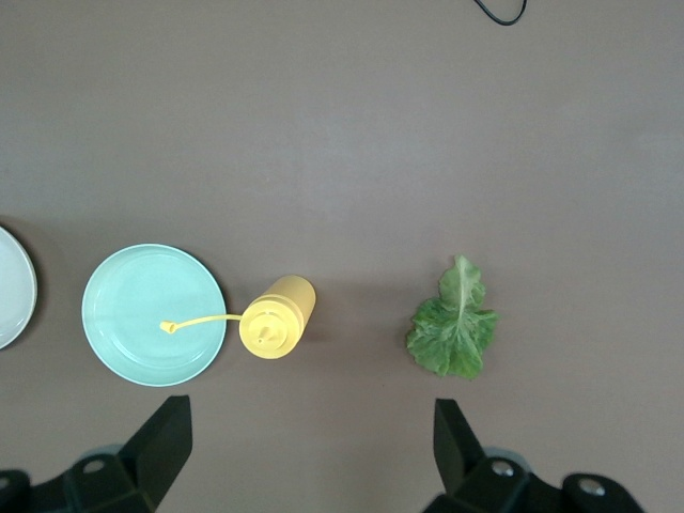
[request] Considering only width, is the green lettuce leaf too wide to pass between fingers opened to 20 centimeters?
[reply] No
[request] Could you check if the yellow squeeze bottle is to the left or right of the mint-green plate at pixel 151,283 in this image?
[reply] Right
[request] I need the mint-green plate at pixel 151,283 at the green lettuce leaf. Do I move it left or right in the picture?
[reply] Right
